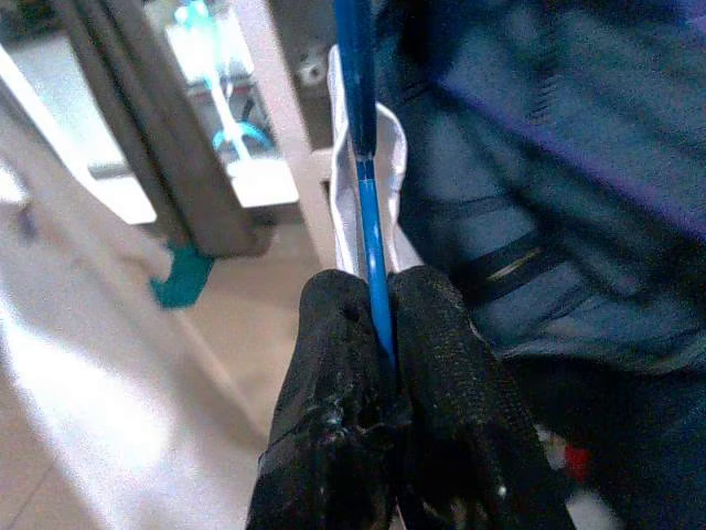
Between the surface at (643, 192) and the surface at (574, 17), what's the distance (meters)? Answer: about 0.079 meters
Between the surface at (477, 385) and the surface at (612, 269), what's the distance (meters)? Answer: about 0.178 meters
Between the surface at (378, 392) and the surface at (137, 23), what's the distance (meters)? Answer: about 1.165 meters
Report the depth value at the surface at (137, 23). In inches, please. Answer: about 38.7 inches
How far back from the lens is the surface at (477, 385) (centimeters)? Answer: about 6.0 centimeters
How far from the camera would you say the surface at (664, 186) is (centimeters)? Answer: about 17.3 centimeters
